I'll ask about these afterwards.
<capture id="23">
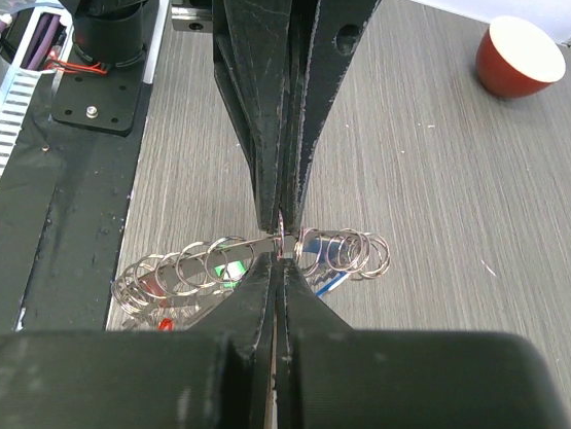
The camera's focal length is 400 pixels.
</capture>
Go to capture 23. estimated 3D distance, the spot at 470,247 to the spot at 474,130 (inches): 6.9
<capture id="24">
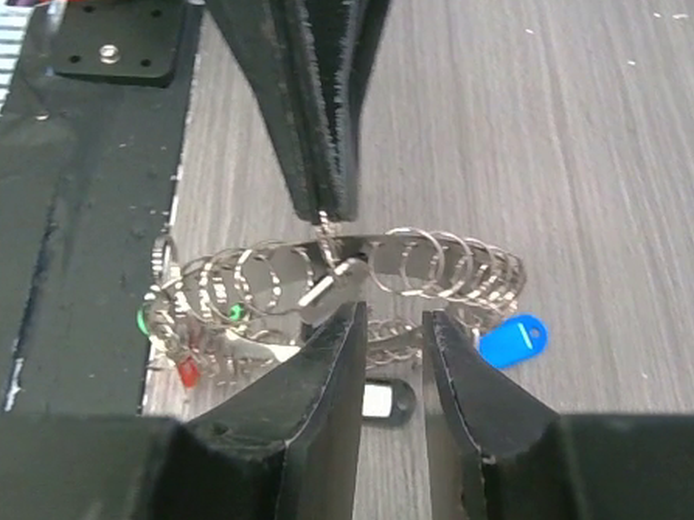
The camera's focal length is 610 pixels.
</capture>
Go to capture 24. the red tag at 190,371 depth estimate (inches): 11.4
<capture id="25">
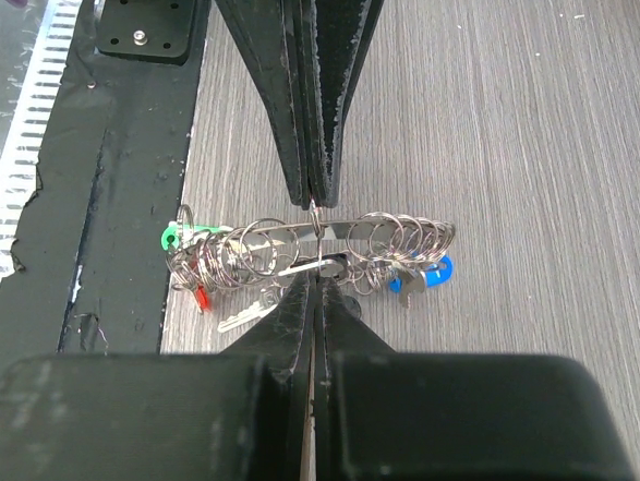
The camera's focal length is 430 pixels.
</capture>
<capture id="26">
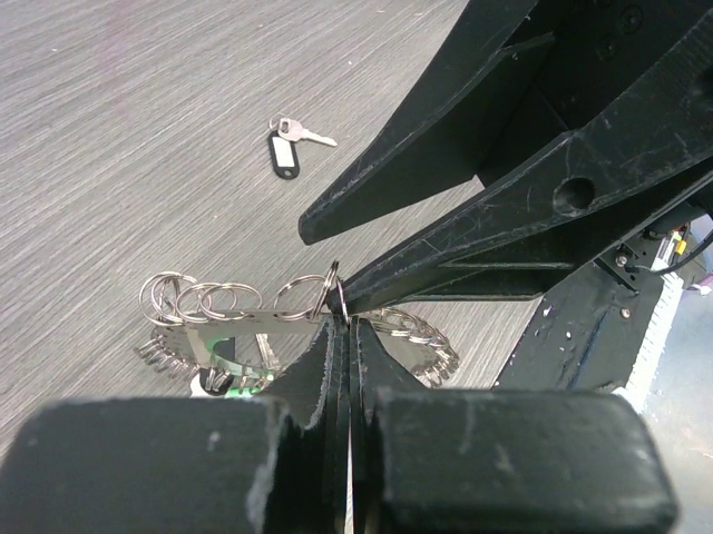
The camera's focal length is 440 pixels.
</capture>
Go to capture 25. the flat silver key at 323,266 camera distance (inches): 6.1
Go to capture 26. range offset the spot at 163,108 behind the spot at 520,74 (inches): 8.8
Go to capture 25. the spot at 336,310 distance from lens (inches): 4.3
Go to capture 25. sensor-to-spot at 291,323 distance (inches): 3.9
